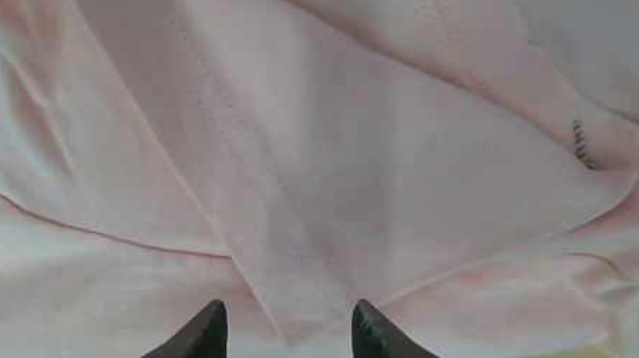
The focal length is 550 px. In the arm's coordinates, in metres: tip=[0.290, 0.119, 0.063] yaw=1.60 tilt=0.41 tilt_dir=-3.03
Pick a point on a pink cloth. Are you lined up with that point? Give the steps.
Pink cloth: pixel (131, 112)
Going straight down, the gripper lands at: (296, 246)
Gap right in the image ≈ -0.051 m
Gap up in the image ≈ 0.045 m
Image right, in the arm's axes = (cos(yaw), sin(yaw)) = (cos(1.60), sin(1.60)) = (-0.029, 1.000)
Image up, in the arm's axes = (-sin(yaw), cos(yaw)) = (-1.000, -0.029)
Move = gap right × image right + gap up × image up = -0.051 × (-0.029, 1.000) + 0.045 × (-1.000, -0.029) = (-0.044, -0.052) m
Target = tip + move = (0.290, 0.119) + (-0.044, -0.052) = (0.246, 0.067) m
Length of the move = √((-0.044)² + (-0.052)²) = 0.068 m
Lined up (within 0.02 m)? 0.068 ≥ 0.02, so no
